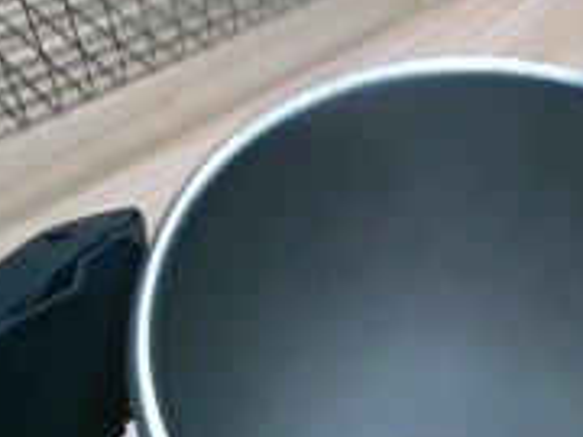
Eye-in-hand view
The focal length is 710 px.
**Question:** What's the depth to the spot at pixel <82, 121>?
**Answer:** 11.0 in

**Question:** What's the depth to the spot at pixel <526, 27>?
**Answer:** 12.2 in

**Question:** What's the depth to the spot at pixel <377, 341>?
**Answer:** 5.4 in

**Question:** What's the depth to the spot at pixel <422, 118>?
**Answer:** 4.4 in

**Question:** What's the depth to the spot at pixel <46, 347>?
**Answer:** 2.9 in

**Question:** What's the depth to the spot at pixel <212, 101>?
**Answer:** 11.2 in

